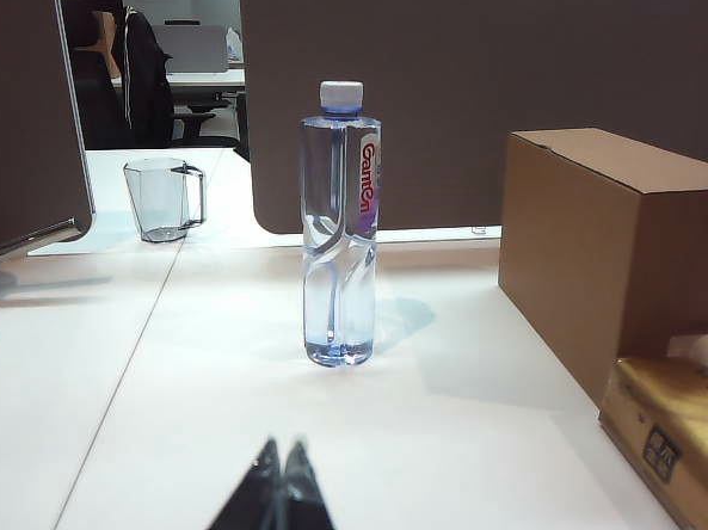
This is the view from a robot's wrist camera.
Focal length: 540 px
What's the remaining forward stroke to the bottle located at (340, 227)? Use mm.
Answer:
311
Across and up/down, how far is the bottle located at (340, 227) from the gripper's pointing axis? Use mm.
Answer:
right: 10 and down: 113
